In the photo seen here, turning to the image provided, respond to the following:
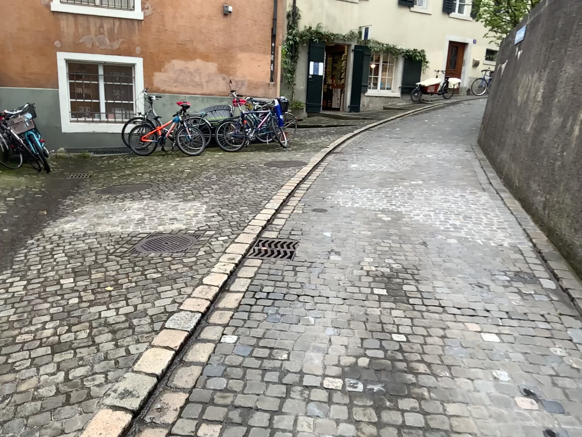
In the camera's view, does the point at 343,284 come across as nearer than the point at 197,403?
No

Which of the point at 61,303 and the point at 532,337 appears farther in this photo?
the point at 61,303

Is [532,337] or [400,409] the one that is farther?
[532,337]

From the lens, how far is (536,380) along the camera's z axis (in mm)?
2383

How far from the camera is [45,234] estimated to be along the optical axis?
4523 millimetres

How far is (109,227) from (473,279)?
3.27 m

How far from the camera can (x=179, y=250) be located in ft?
12.8

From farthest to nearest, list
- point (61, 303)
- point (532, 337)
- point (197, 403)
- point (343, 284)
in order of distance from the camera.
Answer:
point (343, 284) > point (61, 303) > point (532, 337) > point (197, 403)

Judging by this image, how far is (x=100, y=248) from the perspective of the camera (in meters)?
4.04

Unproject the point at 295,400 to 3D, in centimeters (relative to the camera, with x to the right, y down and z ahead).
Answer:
(4, 82, 218)

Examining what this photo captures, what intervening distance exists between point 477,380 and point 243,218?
113 inches

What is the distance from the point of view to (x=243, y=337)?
2.68 meters

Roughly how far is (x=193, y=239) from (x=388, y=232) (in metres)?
1.81

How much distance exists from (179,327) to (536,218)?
3.87 meters

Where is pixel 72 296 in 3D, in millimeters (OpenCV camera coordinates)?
(-1385, 500, 3129)

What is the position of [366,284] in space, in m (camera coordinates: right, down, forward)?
(0.56, 0.46, 3.41)

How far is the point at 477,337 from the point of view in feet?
9.06

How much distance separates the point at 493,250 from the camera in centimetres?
415

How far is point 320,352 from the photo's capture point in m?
2.56

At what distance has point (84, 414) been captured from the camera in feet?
6.46

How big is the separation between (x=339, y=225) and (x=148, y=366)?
2715 millimetres

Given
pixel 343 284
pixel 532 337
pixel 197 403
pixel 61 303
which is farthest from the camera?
pixel 343 284

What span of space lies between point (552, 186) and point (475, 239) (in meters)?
0.93
